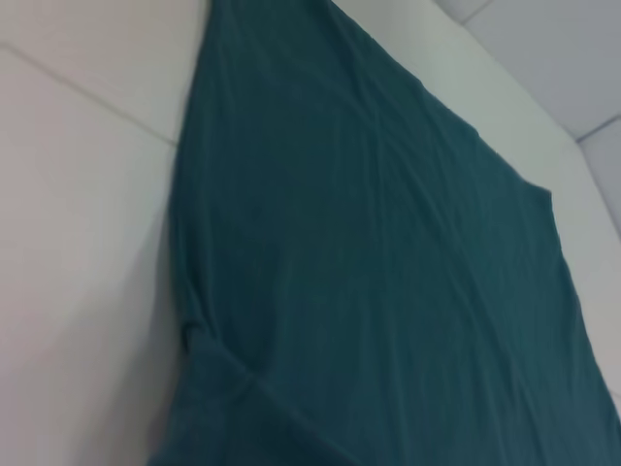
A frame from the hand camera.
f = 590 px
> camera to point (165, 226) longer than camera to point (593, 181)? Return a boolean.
False
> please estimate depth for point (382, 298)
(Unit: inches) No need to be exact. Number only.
16
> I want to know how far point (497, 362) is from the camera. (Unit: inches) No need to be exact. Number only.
18
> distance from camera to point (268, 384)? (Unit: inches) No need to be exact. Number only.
11
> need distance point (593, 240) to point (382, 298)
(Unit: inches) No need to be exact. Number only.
23
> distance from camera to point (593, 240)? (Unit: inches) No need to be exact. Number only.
34
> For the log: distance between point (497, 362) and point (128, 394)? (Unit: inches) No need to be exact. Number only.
12
